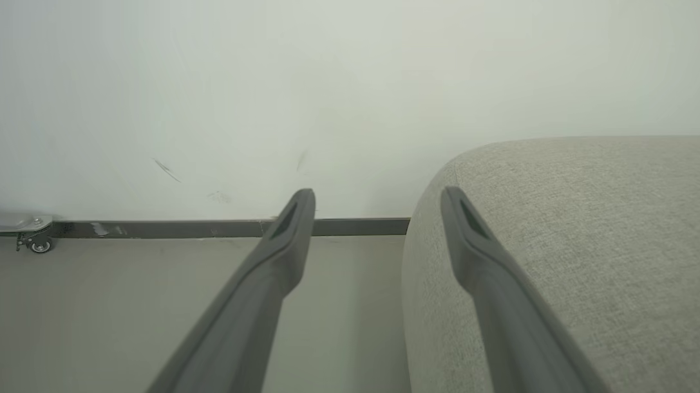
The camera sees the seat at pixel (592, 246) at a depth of 19.2 centimeters.
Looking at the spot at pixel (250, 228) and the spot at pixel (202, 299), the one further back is the spot at pixel (250, 228).
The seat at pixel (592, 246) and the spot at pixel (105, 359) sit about 69.0 centimeters from each other.
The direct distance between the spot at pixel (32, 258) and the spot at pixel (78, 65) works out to 46.3 centimeters.
